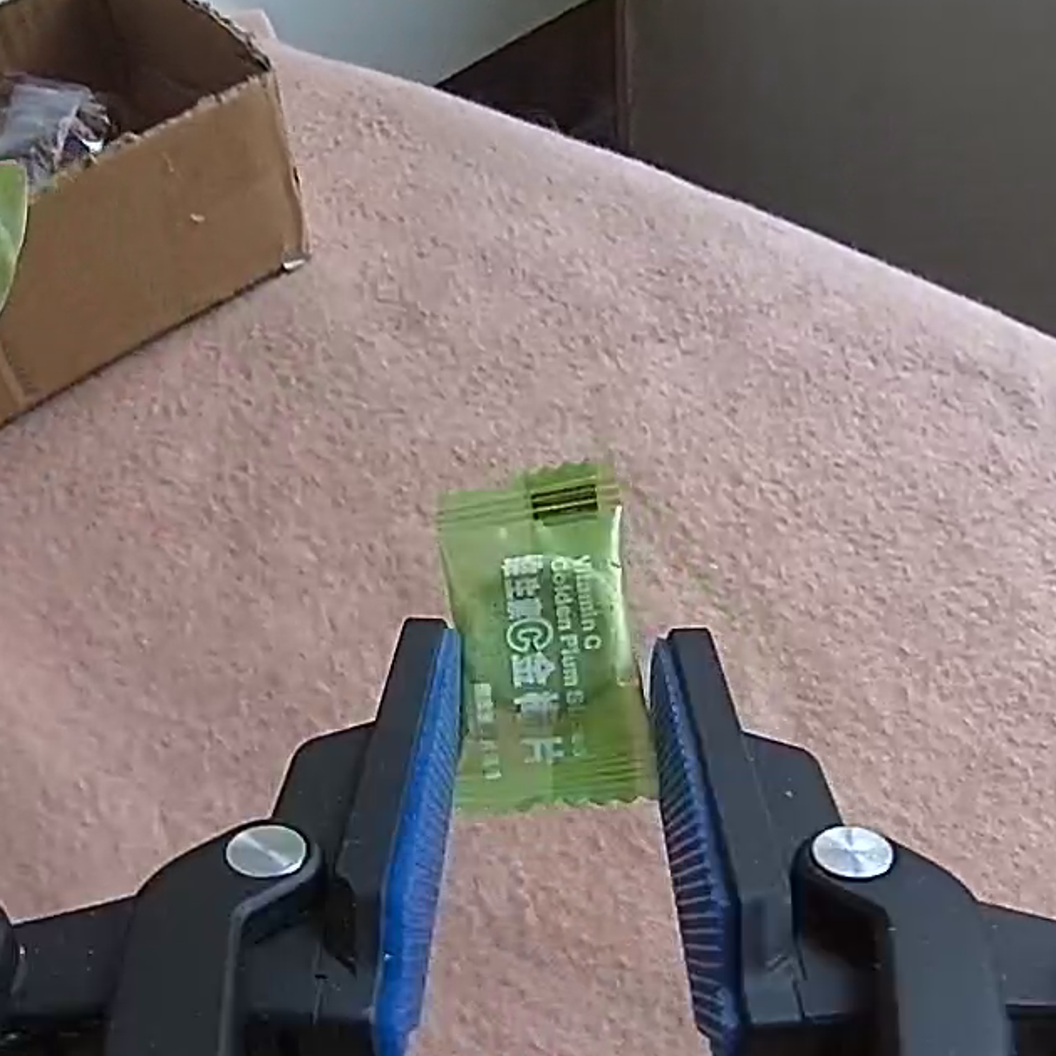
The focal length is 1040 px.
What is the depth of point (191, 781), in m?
0.19
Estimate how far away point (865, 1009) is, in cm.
6.3
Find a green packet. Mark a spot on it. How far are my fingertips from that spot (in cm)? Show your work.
Where the fingertips would meet: pixel (552, 679), depth ~ 12.9 cm
Green packet: pixel (532, 555), depth ~ 13.1 cm
Ahead = object depth - fingertip depth = 13.1 - 12.9 = 0.2 cm
Right of the fingertips ~ -0.3 cm
Down from the fingertips ~ -1.6 cm
Total distance = sqrt(ahead**2 + right**2 + down**2) = sqrt(0.2**2 + (-0.3)**2 + (-1.6)**2) = 1.6 cm
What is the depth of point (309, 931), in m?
0.07
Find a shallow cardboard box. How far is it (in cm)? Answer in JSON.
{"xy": [186, 208], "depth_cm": 26.8}
